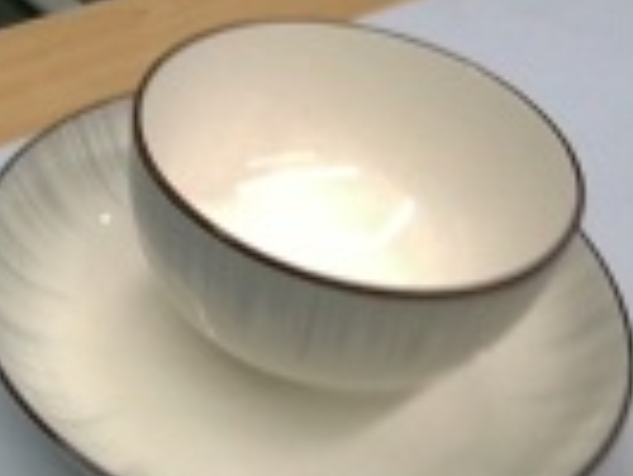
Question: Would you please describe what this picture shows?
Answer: A glossy off-white bowl with a dark brown rim and faint grey-blue streaks sits on a matching dish, with a pale surface and some light wood behind them.

Question: Could you work out the distance between the bowl at <349, 192> and pixel <178, 216>?
Answer: 9.6 centimeters.

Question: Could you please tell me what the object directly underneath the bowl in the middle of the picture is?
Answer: It is a wide, off-white plate or shallow dish with a dark rim.

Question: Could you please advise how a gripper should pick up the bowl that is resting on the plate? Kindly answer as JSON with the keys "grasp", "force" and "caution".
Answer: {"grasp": "pinch the bowl's rim with one finger inside and one outside", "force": "gentle but firm", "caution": "the glossy surface may be slippery and the bowl looks breakable, so lift it straight up without knocking the plate"}

